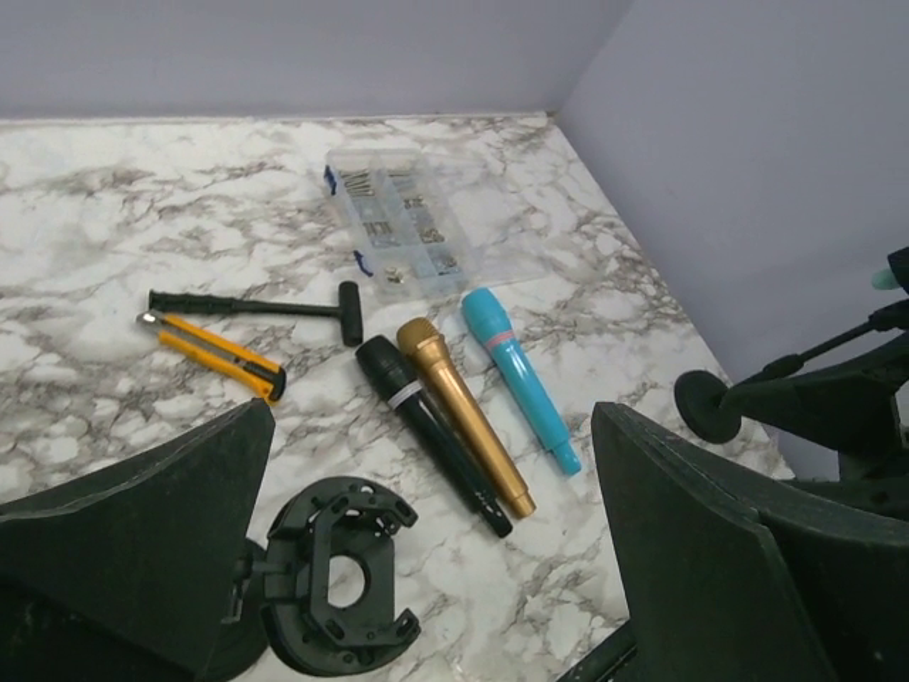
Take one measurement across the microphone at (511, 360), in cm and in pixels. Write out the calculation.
Physical size ≈ 23.3 cm
Edge pixels: (471, 293), (577, 470)
Size in pixels = √((577 − 471)² + (470 − 293)²) = 206 px
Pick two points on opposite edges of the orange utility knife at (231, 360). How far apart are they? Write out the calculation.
Physical size ≈ 14.0 cm
Edge pixels: (146, 313), (283, 389)
Size in pixels = √((283 − 146)² + (389 − 313)²) = 157 px
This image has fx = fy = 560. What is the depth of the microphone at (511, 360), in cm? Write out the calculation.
Depth = focal length × physical size / size in pixels = 560 × 23.3 / 206 = 63.3 cm
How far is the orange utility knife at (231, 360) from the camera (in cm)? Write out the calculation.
Depth = focal length × physical size / size in pixels = 560 × 14.0 / 157 = 49.9 cm
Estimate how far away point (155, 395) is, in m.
0.48
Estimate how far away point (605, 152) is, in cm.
96.0
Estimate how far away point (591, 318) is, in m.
0.77
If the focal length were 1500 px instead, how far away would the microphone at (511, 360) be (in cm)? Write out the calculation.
Depth = focal length × physical size / size in pixels = 1500 × 23.3 / 206 = 169.7 cm
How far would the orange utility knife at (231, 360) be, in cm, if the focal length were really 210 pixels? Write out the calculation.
Depth = focal length × physical size / size in pixels = 210 × 14.0 / 157 = 18.7 cm
